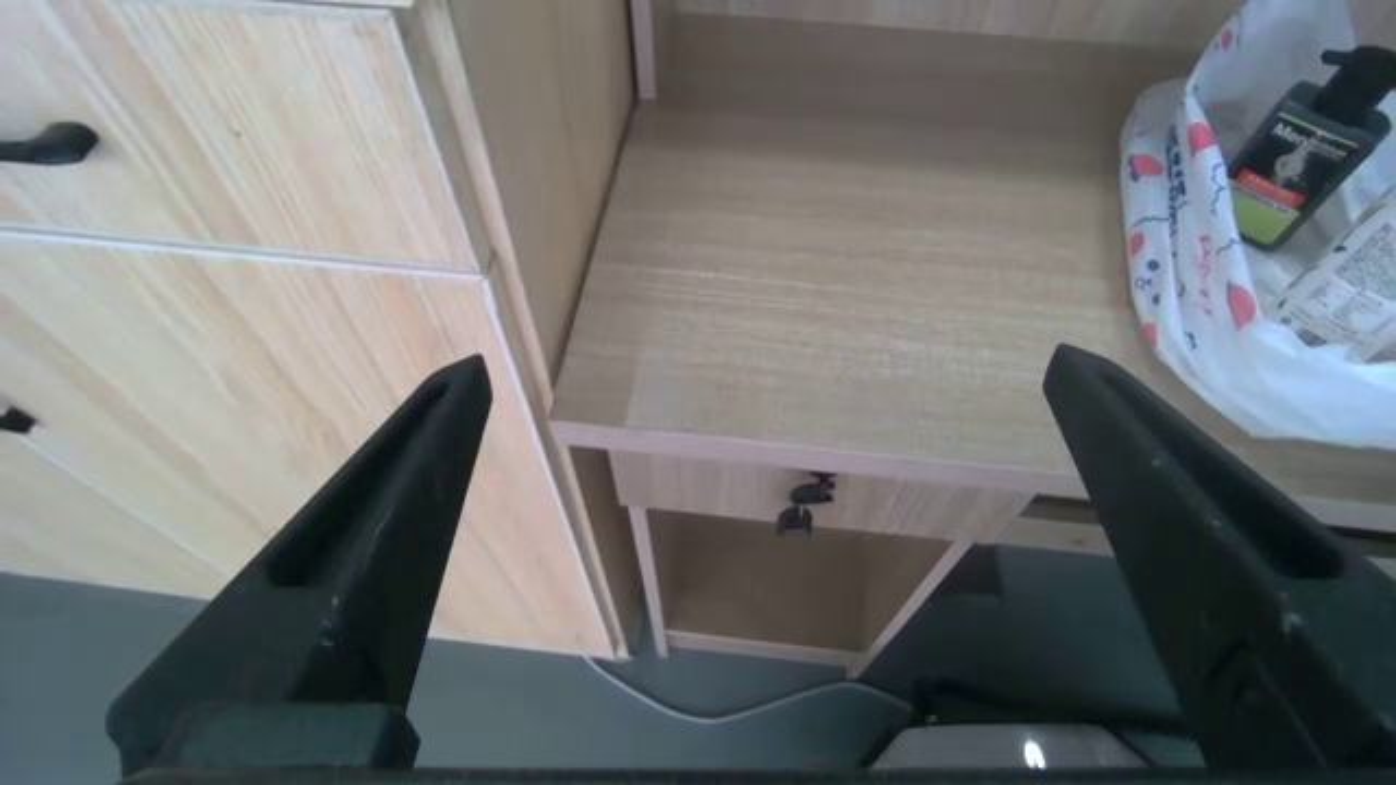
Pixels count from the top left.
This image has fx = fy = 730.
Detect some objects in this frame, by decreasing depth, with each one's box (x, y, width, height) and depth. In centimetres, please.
wooden drawer cabinet: [646, 510, 307, 157], 94.7 cm
wooden drawer cabinet: [611, 451, 421, 88], 50.0 cm
wooden drawer cabinet: [0, 235, 615, 421], 47.1 cm
white plastic bag: [1121, 0, 275, 449], 41.7 cm
wooden drawer cabinet: [0, 0, 489, 270], 28.1 cm

